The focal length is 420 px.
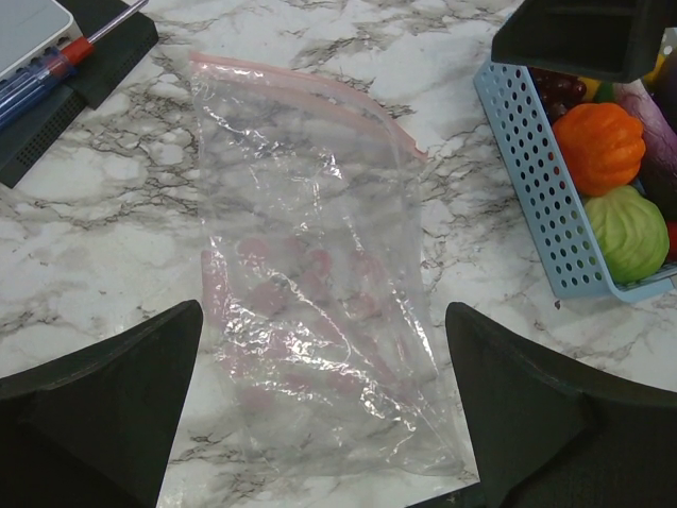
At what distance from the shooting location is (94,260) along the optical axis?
0.36 meters

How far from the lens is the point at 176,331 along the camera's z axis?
0.415 feet

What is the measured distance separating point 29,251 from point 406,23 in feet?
1.49

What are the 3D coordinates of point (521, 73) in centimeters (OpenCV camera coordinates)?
(17.4, -17.1, 39.3)

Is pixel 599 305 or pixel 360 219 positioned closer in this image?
pixel 360 219

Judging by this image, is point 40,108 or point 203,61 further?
point 203,61

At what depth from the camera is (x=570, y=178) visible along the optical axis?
0.37 metres

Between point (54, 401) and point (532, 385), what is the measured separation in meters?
0.09

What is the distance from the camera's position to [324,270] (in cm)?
39.8

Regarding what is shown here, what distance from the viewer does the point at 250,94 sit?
42.6 centimetres

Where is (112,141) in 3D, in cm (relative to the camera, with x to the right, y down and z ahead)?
(-21.1, -10.5, 38.8)

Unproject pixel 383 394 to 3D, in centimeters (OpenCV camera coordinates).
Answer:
(4.1, 13.0, 38.1)

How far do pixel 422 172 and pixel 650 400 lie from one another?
39.5cm

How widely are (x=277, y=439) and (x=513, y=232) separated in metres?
0.32

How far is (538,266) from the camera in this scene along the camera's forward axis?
0.44m

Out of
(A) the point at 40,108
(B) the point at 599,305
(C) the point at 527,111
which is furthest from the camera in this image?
(B) the point at 599,305

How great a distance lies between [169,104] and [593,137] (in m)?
0.39

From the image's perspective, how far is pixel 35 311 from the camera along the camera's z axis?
344mm

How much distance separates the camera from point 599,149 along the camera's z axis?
1.157 feet

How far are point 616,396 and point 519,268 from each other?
400 mm

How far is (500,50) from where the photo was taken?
210 millimetres

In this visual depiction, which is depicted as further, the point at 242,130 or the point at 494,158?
the point at 494,158

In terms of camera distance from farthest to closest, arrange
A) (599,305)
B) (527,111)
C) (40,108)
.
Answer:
(599,305)
(527,111)
(40,108)
